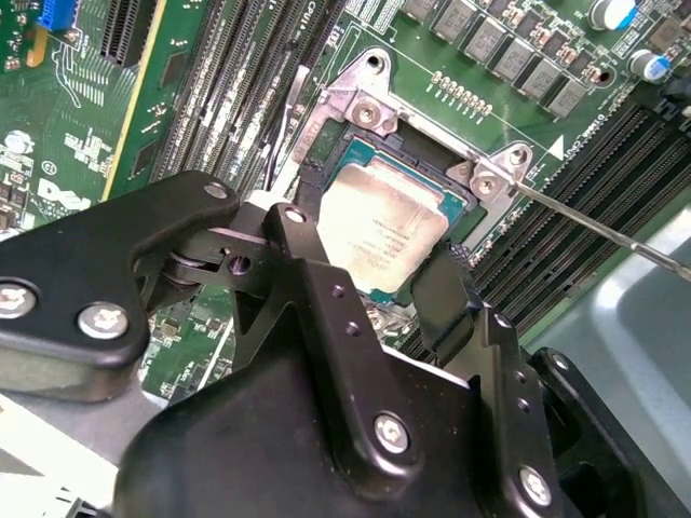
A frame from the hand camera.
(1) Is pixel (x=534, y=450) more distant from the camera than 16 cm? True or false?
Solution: False
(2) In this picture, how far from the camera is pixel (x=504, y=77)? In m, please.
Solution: Its depth is about 0.13 m.
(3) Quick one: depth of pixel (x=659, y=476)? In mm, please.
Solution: That's 87 mm.
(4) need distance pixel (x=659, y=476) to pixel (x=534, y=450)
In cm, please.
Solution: ~4 cm
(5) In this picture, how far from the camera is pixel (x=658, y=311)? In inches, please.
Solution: 6 in.
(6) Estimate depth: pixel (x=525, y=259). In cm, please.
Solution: Close to 16 cm.
